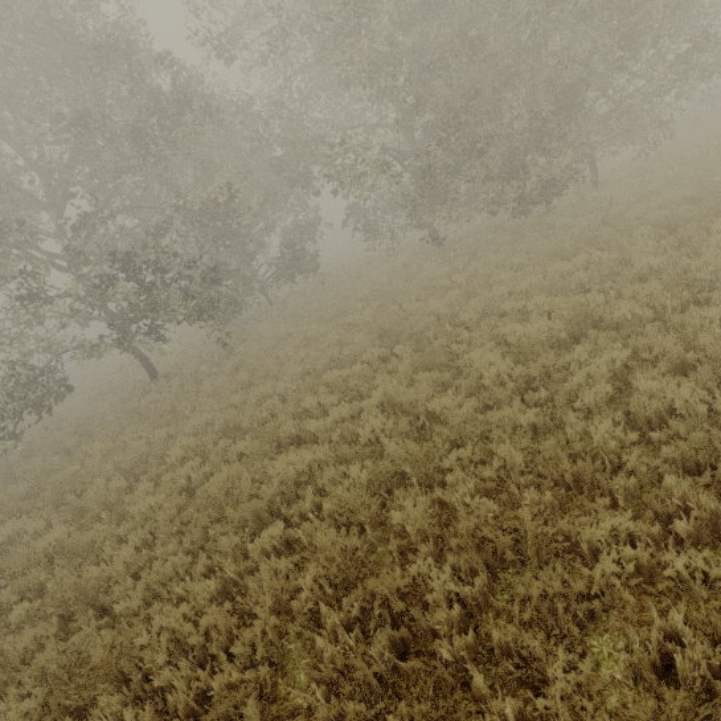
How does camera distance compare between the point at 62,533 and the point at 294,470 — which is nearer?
the point at 294,470

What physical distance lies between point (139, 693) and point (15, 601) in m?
4.11

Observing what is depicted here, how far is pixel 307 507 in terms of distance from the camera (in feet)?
19.7

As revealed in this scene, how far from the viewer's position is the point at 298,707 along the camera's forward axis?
392cm

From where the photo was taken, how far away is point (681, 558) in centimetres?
326

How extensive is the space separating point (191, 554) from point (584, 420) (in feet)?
20.0

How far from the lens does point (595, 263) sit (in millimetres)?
9818

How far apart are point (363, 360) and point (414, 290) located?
17.0 ft

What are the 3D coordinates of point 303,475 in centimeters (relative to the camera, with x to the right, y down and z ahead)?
(-93, 189, 705)

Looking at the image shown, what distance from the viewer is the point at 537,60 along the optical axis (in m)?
13.9

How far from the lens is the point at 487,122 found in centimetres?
1423

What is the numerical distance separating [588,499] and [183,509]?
21.8 feet

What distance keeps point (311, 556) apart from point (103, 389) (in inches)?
822

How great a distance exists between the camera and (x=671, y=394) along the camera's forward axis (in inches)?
184

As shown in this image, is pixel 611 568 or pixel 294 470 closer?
pixel 611 568

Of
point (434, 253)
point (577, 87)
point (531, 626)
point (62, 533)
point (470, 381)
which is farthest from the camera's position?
point (434, 253)

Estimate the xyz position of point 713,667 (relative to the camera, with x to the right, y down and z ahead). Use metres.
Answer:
(2.35, 2.04, 2.80)

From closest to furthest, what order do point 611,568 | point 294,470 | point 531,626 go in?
point 611,568
point 531,626
point 294,470

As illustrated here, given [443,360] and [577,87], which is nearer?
[443,360]

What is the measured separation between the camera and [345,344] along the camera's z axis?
12.8m

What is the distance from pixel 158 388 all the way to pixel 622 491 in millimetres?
16499

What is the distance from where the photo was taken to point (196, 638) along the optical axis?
452cm

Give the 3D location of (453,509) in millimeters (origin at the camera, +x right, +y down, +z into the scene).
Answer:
(1096, 1752, 4997)
